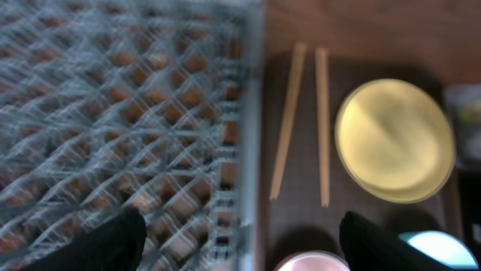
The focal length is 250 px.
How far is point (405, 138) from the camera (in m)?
0.385
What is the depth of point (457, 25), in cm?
43.8
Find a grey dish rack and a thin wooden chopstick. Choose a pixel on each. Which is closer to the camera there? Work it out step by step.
Grey dish rack: pixel (131, 74), depth ~ 35.7 cm
Thin wooden chopstick: pixel (299, 47), depth ~ 40.2 cm
Depths: 35.7 < 40.2
Closer: grey dish rack
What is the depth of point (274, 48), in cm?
39.7
